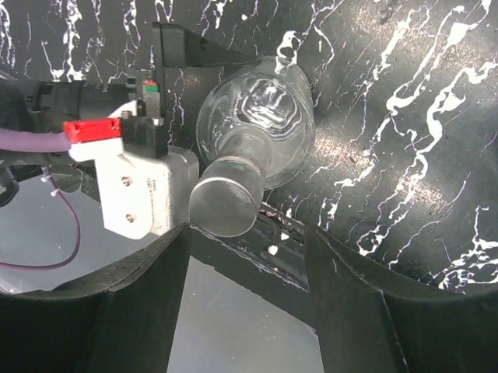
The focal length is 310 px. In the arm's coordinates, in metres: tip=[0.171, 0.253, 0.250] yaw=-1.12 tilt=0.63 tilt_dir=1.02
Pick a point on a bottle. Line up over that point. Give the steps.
Bottle: pixel (254, 128)
Going straight down, the gripper lands at: (246, 230)
Gap right in the image ≈ -0.022 m (measured in the arm's xy plane; from this camera angle, the point appears right of the landing spot)
Gap up in the image ≈ 0.038 m
Image right, in the arm's axes = (cos(yaw), sin(yaw)) = (cos(-1.12), sin(-1.12)) = (0.436, -0.900)
Image up, in the arm's axes = (-sin(yaw), cos(yaw)) = (0.900, 0.436)
Move = gap right × image right + gap up × image up = -0.022 × (0.436, -0.900) + 0.038 × (0.900, 0.436) = (0.025, 0.036) m
Target = tip + move = (0.171, 0.253) + (0.025, 0.036) = (0.196, 0.289) m
Length of the move = √(0.025² + 0.036²) = 0.044 m
Already lined up (within 0.02 m)? 0.044 ≥ 0.02, so no
